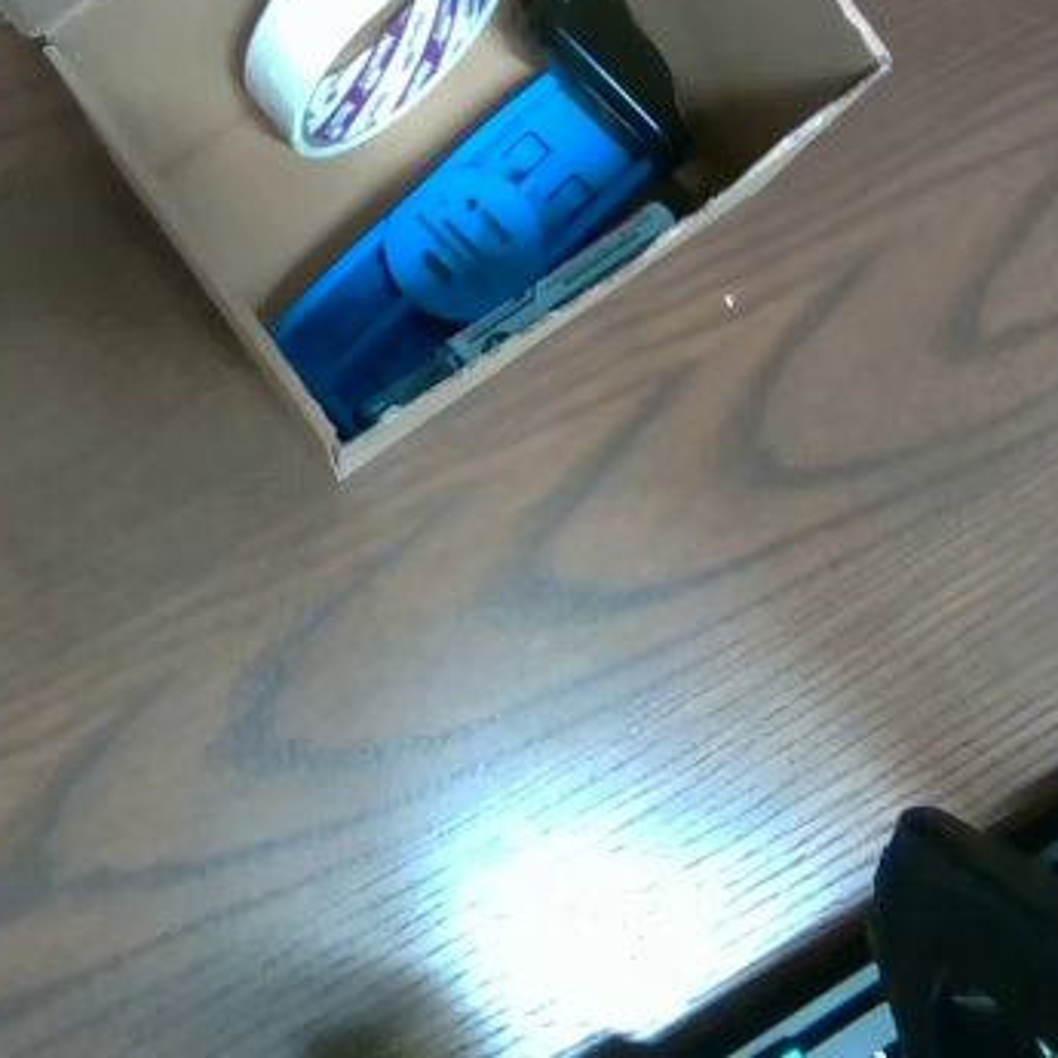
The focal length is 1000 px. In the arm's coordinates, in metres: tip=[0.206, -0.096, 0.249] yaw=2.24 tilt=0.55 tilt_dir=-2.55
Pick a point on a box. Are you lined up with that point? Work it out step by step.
Box: pixel (139, 19)
Spot straight below the gripper: (368, 673)
Error right in the image ≈ -0.070 m
Error up in the image ≈ 0.189 m
Image right, in the arm's axes = (cos(yaw), sin(yaw)) = (cos(2.24), sin(2.24)) = (-0.620, 0.784)
Image up, in the arm's axes = (-sin(yaw), cos(yaw)) = (-0.784, -0.620)
Move = error right * image right + error up * image up = -0.070 * (-0.620, 0.784) + 0.189 * (-0.784, -0.620) = (-0.105, -0.172) m
Goal = tip + move = (0.206, -0.096) + (-0.105, -0.172) = (0.101, -0.268) m
Length of the move = sqrt((-0.105)^2 + (-0.172)^2) = 0.202 m
Lined up (within 0.02 m)? 0.202 >= 0.02, so no
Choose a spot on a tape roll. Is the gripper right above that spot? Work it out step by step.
Tape roll: pixel (329, 118)
Spot straight below the gripper: (368, 673)
Error right in the image ≈ -0.017 m
Error up in the image ≈ 0.185 m
Image right, in the arm's axes = (cos(yaw), sin(yaw)) = (cos(2.24), sin(2.24)) = (-0.620, 0.784)
Image up, in the arm's axes = (-sin(yaw), cos(yaw)) = (-0.784, -0.620)
Move = error right * image right + error up * image up = -0.017 * (-0.620, 0.784) + 0.185 * (-0.784, -0.620) = (-0.135, -0.128) m
Goal = tip + move = (0.206, -0.096) + (-0.135, -0.128) = (0.071, -0.224) m
Length of the move = sqrt((-0.135)^2 + (-0.128)^2) = 0.186 m
Lined up (within 0.02 m)? 0.186 >= 0.02, so no
